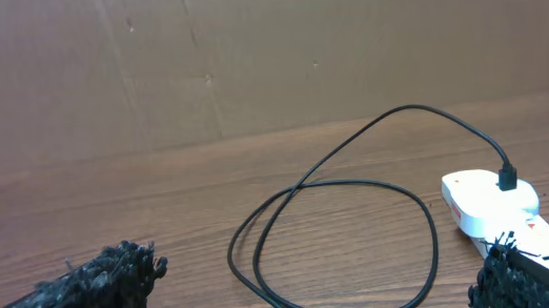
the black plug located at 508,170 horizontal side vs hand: right
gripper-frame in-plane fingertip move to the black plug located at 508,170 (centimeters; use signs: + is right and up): 17, -8
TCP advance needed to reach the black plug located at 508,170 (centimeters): 19
